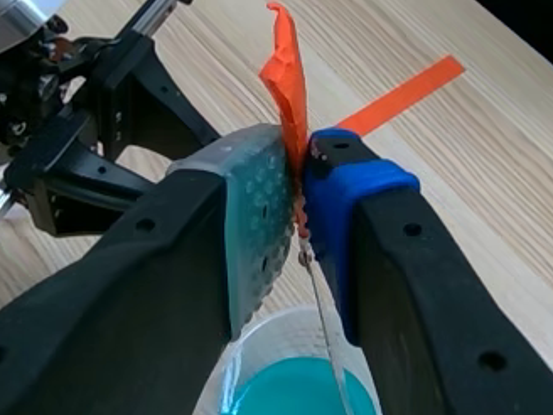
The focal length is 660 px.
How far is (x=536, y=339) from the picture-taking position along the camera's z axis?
1.364ft

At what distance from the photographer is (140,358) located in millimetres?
86

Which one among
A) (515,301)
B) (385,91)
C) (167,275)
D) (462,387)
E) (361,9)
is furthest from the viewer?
(361,9)

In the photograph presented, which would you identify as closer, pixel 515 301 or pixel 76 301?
pixel 76 301

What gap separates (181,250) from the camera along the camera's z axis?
0.090 meters

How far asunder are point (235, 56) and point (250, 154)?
1.409 ft

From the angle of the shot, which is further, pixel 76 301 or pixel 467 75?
pixel 467 75

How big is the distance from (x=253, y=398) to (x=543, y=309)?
0.645 feet

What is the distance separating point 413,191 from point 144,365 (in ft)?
0.149

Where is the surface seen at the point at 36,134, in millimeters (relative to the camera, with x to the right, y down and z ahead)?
(-89, -28, 258)

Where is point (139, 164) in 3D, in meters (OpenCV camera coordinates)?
(-0.095, -0.031, 0.479)

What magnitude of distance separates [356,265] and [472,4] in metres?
0.508

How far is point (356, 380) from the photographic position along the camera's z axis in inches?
14.82

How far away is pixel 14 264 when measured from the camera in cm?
44.5

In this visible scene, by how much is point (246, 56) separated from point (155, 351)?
45.8cm

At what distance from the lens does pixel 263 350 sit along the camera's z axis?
0.358m

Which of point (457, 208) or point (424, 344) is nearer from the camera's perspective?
point (424, 344)

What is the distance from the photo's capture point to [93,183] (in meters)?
0.252

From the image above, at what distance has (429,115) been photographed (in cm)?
49.6

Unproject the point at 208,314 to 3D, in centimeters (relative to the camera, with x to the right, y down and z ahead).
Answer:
(-1.0, 1.6, 10.3)

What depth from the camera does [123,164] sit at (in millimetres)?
480

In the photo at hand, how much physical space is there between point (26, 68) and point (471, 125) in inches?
13.33

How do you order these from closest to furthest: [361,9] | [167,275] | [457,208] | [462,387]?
[462,387] < [167,275] < [457,208] < [361,9]
